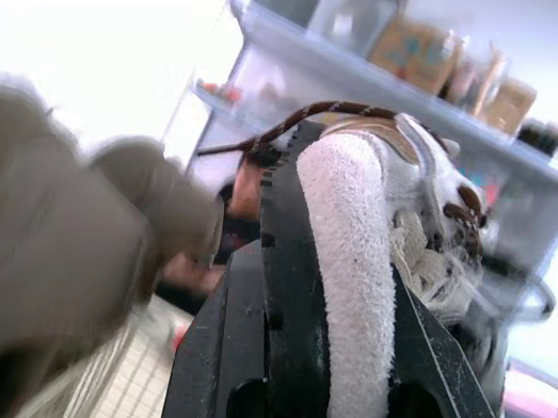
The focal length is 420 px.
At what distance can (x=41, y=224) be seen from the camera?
0.110m

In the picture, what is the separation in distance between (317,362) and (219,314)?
18 millimetres

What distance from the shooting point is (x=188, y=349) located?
6.2 centimetres

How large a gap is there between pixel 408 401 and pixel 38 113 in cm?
12.8

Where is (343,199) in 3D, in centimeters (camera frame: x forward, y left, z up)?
(6.4, -1.0, 0.1)

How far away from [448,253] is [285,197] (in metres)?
0.052

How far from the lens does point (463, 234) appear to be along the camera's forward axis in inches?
4.35

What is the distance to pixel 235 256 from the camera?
7.8 cm

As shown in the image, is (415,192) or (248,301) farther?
(415,192)

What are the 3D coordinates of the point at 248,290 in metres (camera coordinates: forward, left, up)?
(0.070, 0.005, -0.014)

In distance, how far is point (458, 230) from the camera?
0.363 ft

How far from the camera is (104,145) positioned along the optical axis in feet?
0.718

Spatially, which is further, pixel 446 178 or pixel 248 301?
pixel 446 178

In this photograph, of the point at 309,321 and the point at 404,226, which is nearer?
the point at 309,321

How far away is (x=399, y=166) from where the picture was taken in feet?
0.331

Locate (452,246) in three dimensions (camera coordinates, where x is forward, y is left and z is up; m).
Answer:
(0.109, -0.044, -0.010)

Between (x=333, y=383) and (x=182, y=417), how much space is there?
0.020 meters

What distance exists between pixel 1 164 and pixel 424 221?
113mm

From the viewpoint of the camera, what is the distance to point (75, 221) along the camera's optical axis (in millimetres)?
115

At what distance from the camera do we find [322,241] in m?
0.063
